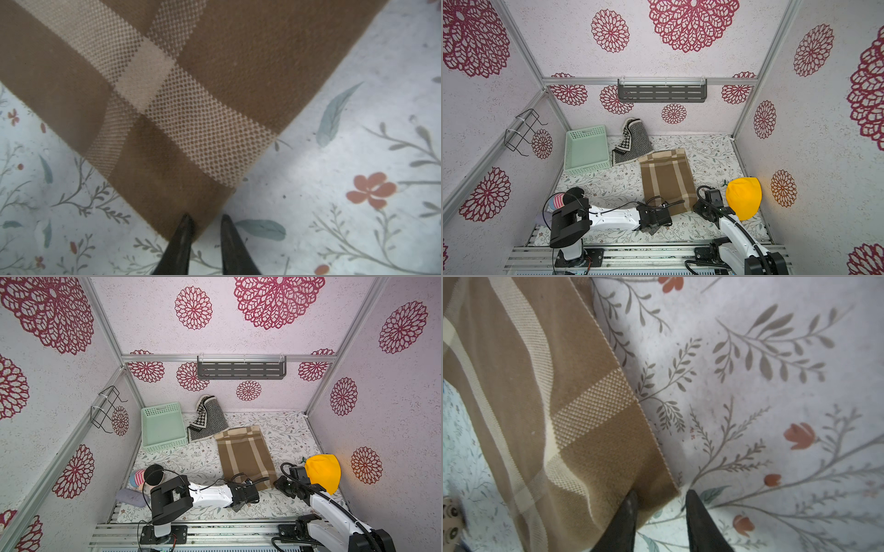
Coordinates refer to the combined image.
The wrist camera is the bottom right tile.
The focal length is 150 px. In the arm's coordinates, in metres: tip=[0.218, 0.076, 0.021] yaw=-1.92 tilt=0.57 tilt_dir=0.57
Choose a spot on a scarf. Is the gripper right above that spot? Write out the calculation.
Scarf: at (585, 442)
Going straight down, the gripper lands at: (668, 492)
Error right in the picture ~ -0.050 m
Error up in the picture ~ 0.030 m
Picture right, in the arm's axes = (cos(yaw), sin(yaw)) = (cos(-1.92), sin(-1.92)) = (-0.342, -0.940)
Picture up, in the arm's axes = (-sin(yaw), cos(yaw)) = (0.940, -0.342)
Move = error right * picture right + error up * picture up = -0.050 * (-0.342, -0.940) + 0.030 * (0.940, -0.342) = (0.045, 0.037) m
Goal = tip + move = (0.218, 0.076) + (0.045, 0.037) = (0.263, 0.113) m
Distance to move = sqrt(0.045**2 + 0.037**2) = 0.058 m
Lined up (within 0.02 m)? 0.058 >= 0.02, so no
